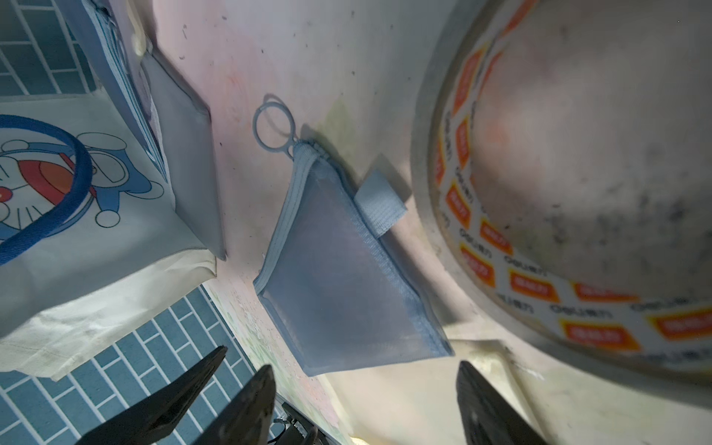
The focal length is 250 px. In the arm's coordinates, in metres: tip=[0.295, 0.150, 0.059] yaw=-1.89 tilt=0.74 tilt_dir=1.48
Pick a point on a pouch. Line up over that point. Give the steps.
Pouch: pixel (346, 281)
Spot straight below the gripper: (420, 300)
Error right in the picture ≈ -0.050 m
Error up in the picture ≈ -0.023 m (measured parallel to the ground, though from here the point appears above the landing spot)
Picture right, in the arm's axes = (cos(yaw), sin(yaw)) = (cos(-1.89), sin(-1.89)) = (-0.314, -0.949)
Picture up, in the arm's axes = (-sin(yaw), cos(yaw)) = (0.949, -0.314)
Move = error right × picture right + error up × picture up = -0.050 × (-0.314, -0.949) + (-0.023) × (0.949, -0.314) = (-0.006, 0.055) m
New position = tip + move = (0.295, 0.150) + (-0.006, 0.055) = (0.289, 0.205) m
Distance to move = √((-0.006)² + 0.055²) = 0.055 m
Lined up already (within 0.02 m)? 0.055 ≥ 0.02, so no
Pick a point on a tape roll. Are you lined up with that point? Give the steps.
Tape roll: pixel (577, 193)
Spot straight below the gripper: (420, 300)
Error right in the picture ≈ 0.036 m
Error up in the picture ≈ 0.064 m
Picture right, in the arm's axes = (cos(yaw), sin(yaw)) = (cos(-1.89), sin(-1.89)) = (-0.314, -0.949)
Picture up, in the arm's axes = (-sin(yaw), cos(yaw)) = (0.949, -0.314)
Move = error right × picture right + error up × picture up = 0.036 × (-0.314, -0.949) + 0.064 × (0.949, -0.314) = (0.049, -0.054) m
New position = tip + move = (0.295, 0.150) + (0.049, -0.054) = (0.344, 0.096) m
Distance to move = √(0.049² + (-0.054)²) = 0.073 m
Lined up (within 0.02 m)? 0.073 ≥ 0.02, so no
